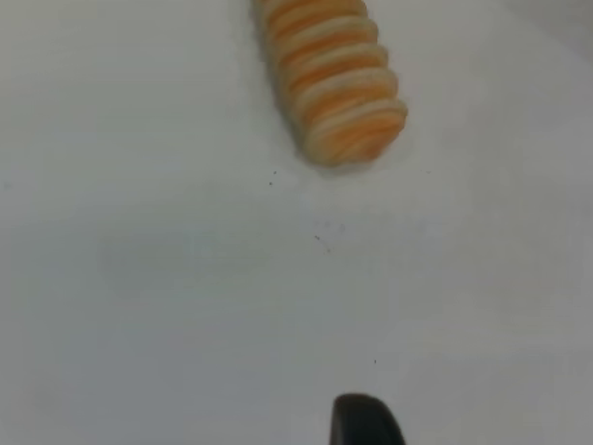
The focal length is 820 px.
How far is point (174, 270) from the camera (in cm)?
46.1
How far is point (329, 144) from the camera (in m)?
0.460
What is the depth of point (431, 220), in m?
0.473
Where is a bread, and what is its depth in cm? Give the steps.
Position in the image: (334, 80)
Opposite edges: (272, 70), (378, 33)
Apparent size = sqrt((378 - 272)**2 + (70 - 33)**2) = 112 px
Real size ~ 6.3 cm
Distance from the camera = focal length * real size / apparent size = 820 * 6.3 / 112 = 46.1 cm
